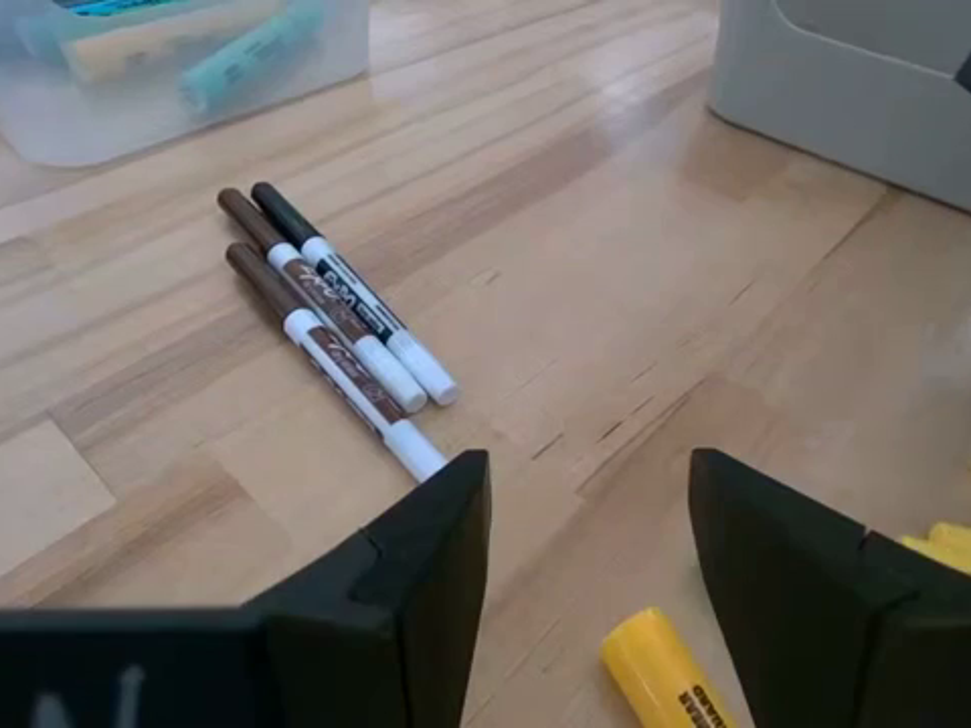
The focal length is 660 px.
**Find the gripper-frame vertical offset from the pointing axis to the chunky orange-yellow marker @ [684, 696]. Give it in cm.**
down by 6.1 cm

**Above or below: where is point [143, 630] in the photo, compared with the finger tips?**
below

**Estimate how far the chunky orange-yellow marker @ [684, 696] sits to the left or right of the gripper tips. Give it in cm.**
right by 2.3 cm

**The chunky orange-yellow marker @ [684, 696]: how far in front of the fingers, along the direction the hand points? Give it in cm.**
1.4 cm

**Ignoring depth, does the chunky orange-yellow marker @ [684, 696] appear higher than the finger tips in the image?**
no

